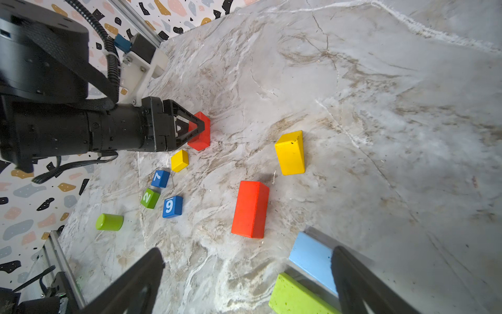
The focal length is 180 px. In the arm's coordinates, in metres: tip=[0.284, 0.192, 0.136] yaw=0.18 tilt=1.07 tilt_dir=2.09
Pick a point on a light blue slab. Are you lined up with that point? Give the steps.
Light blue slab: at (312, 258)
Spot straight below the gripper: (301, 257)
Error right in the picture ≈ 0.010 m
Error up in the picture ≈ -0.001 m
Picture right, in the arm's axes = (cos(yaw), sin(yaw)) = (cos(0.18), sin(0.18)) = (0.984, 0.179)
Picture up, in the arm's axes = (-sin(yaw), cos(yaw)) = (-0.179, 0.984)
Move = error right × picture right + error up × picture up = 0.010 × (0.984, 0.179) + (-0.001) × (-0.179, 0.984) = (0.010, 0.001) m
Target = tip + move = (0.284, 0.192) + (0.010, 0.001) = (0.294, 0.193) m
Distance to move = √(0.010² + 0.001²) = 0.010 m
Lined up (within 0.02 m)? 0.010 < 0.02, so yes
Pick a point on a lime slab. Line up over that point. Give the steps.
Lime slab: at (296, 296)
Spot straight below the gripper: (301, 257)
Error right in the picture ≈ -0.010 m
Error up in the picture ≈ -0.031 m
Picture right, in the arm's axes = (cos(yaw), sin(yaw)) = (cos(0.18), sin(0.18)) = (0.984, 0.179)
Picture up, in the arm's axes = (-sin(yaw), cos(yaw)) = (-0.179, 0.984)
Move = error right × picture right + error up × picture up = -0.010 × (0.984, 0.179) + (-0.031) × (-0.179, 0.984) = (-0.004, -0.032) m
Target = tip + move = (0.284, 0.192) + (-0.004, -0.032) = (0.280, 0.160) m
Distance to move = √((-0.004)² + (-0.032)²) = 0.032 m
Lined up before the move (within 0.02 m)? 0.032 ≥ 0.02, so no
